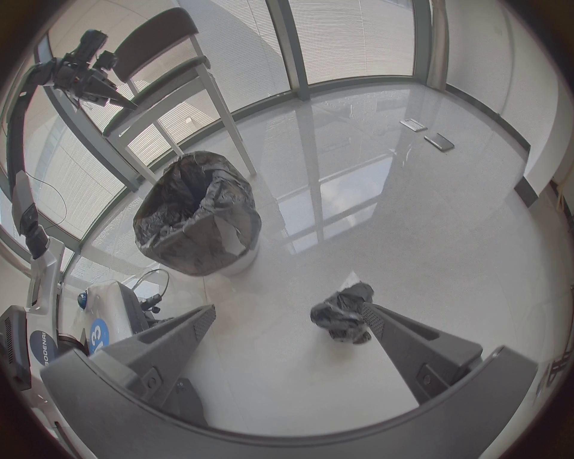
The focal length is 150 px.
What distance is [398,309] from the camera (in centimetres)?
27.8
